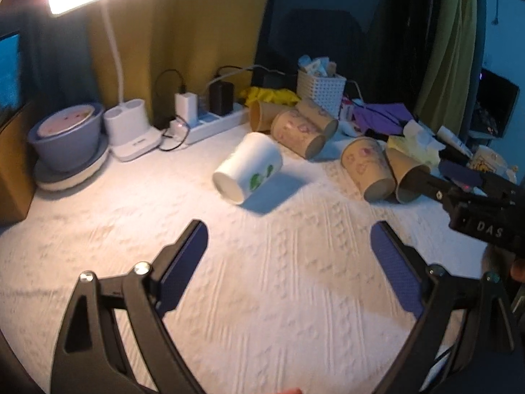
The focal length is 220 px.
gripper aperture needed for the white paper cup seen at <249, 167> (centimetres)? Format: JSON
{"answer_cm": 5.7}
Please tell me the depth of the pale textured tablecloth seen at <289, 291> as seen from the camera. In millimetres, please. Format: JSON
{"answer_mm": 194}
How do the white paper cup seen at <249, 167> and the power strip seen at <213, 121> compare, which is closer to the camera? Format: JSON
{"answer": "white paper cup"}
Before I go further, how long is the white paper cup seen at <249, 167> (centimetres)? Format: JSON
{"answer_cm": 10.1}
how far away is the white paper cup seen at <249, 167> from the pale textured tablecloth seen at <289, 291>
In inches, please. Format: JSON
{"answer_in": 6.0}
